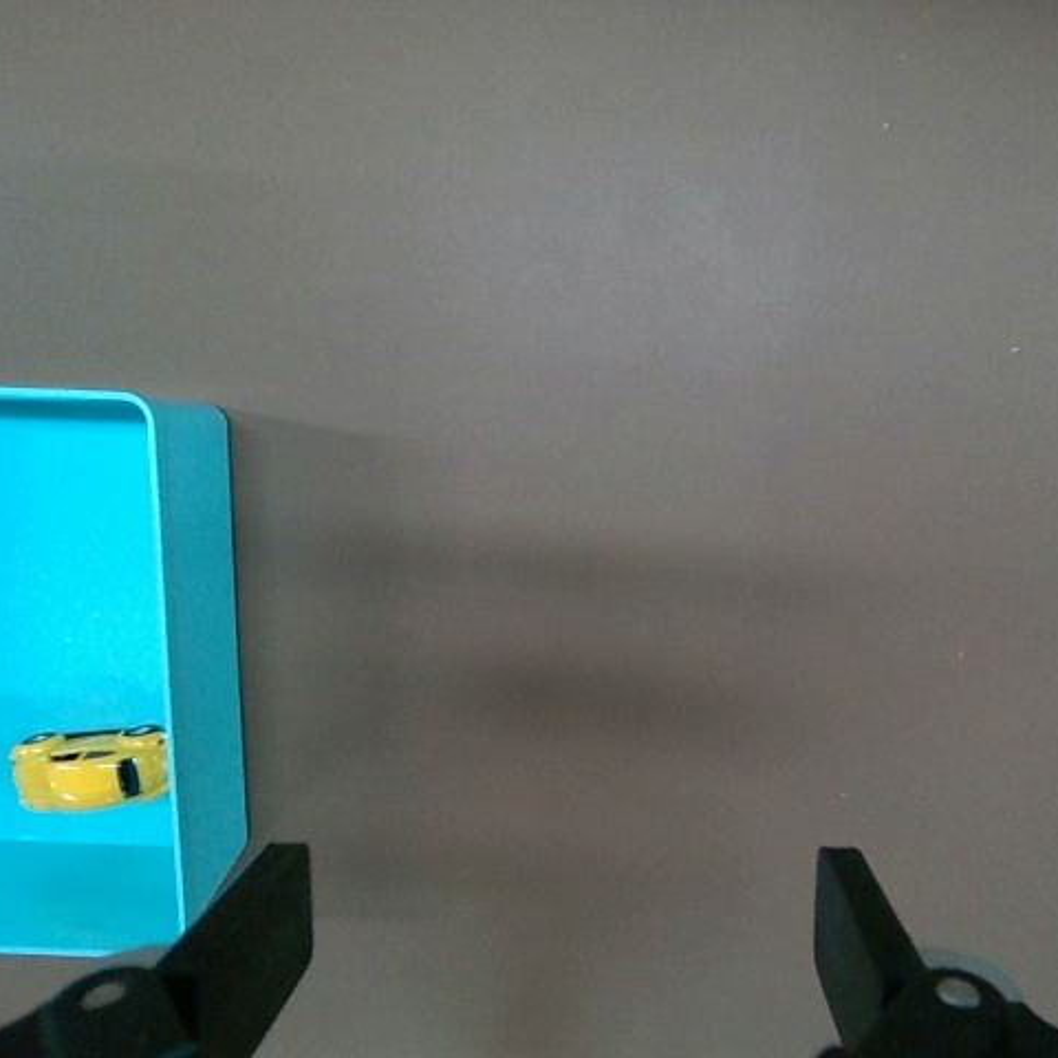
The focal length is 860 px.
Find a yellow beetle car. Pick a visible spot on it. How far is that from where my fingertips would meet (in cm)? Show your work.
Where the fingertips would meet: pixel (568, 861), depth ~ 16.4 cm
Yellow beetle car: pixel (91, 768), depth ~ 51.9 cm
Ahead = object depth - fingertip depth = 51.9 - 16.4 = 35.5 cm
Right of the fingertips ~ -31.5 cm
Down from the fingertips ~ 7.8 cm
Total distance = sqrt(ahead**2 + right**2 + down**2) = sqrt(35.5**2 + (-31.5)**2 + 7.8**2) = 48.1 cm
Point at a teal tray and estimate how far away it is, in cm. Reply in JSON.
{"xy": [197, 640], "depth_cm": 49.0}
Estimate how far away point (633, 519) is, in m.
0.54
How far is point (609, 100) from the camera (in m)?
0.49
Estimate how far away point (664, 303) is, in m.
0.51
